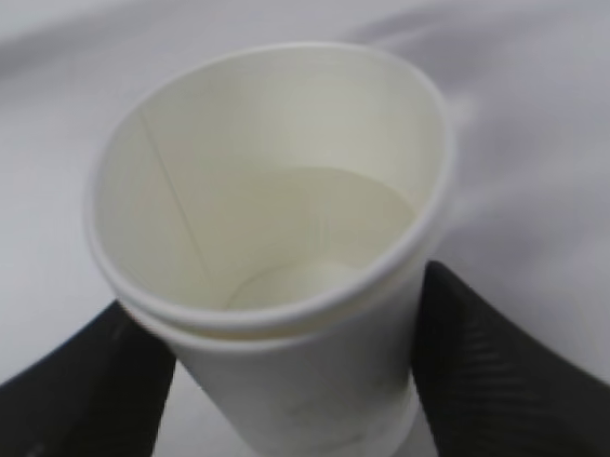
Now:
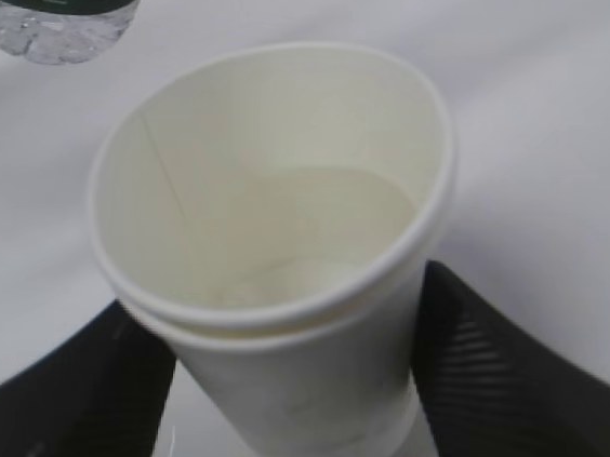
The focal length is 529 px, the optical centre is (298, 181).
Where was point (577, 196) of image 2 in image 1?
out of view
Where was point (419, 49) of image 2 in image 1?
[593, 32]
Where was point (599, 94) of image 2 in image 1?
out of view
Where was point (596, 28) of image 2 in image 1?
out of view
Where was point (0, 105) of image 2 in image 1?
[144, 30]
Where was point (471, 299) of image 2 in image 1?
on the gripper
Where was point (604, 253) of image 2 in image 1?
out of view
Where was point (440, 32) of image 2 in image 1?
out of view
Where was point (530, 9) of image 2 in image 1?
out of view
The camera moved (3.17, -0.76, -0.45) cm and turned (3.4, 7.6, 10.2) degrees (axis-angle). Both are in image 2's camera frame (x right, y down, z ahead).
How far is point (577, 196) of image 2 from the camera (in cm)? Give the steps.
Match in image 1: out of view, so can't triangulate
Estimated depth ≈ 20.2 cm
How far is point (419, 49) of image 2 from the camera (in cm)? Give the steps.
Match in image 1: (593, 32)
Lens distortion: small
Without the rotation = (593, 32) rotated by (-3.4, -7.6, -10.2) degrees = (478, 33)
Parallax in x = 478 - 419 = 59 px
Pixels from centre = 478 - 298 = 180 px
Depth = (focal length * move right - pixels from centre * move ahead) / parallax = (529 * 3.17 - 180 * (-0.45)) / 59 = (1676.93 - (-81)) / 59 = 1757.93 / 59 = 29.8 cm
